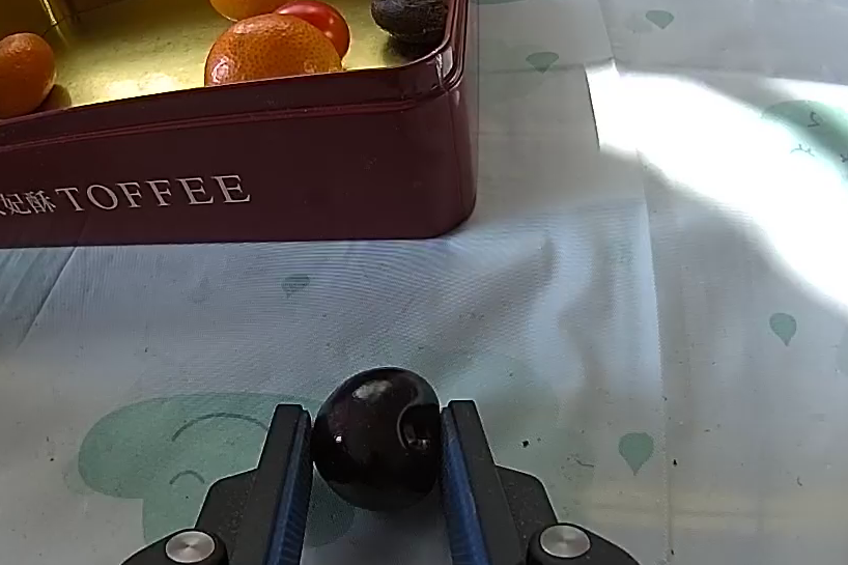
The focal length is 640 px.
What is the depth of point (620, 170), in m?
0.167
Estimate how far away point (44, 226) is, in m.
0.182
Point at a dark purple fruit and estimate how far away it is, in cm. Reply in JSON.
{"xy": [378, 420], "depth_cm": 11.0}
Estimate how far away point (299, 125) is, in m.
0.141
